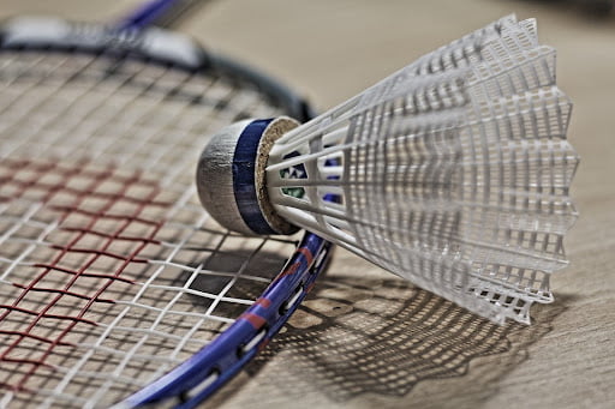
Find the distance between the cork base of shuttlecock seen at (242, 176) and the camera. Answer in cm. Answer in JSON. -> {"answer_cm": 27.9}
Find the distance between the blue band on cork seen at (249, 176) and the camera. Answer in cm. Answer in JSON. -> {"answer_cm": 27.9}
Find the distance between the shuttlecock seen at (421, 170) and the camera. Answer in cm. Answer in JSON. -> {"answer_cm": 25.3}
